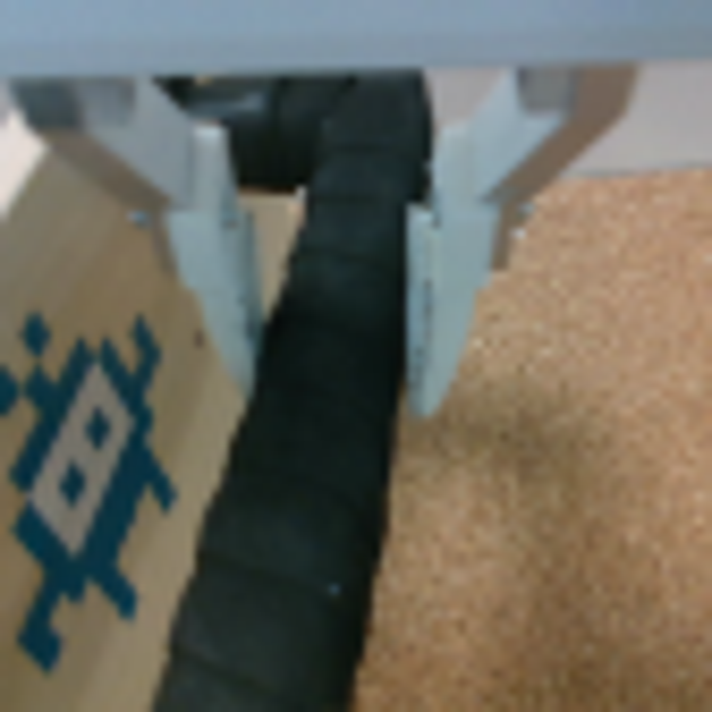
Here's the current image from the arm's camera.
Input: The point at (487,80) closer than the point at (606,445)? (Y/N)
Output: N
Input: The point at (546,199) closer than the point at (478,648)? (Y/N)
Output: N
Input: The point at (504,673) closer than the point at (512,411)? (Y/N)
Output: Y
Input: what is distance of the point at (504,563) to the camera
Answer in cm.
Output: 30.6
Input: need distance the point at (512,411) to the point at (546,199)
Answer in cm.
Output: 12.8
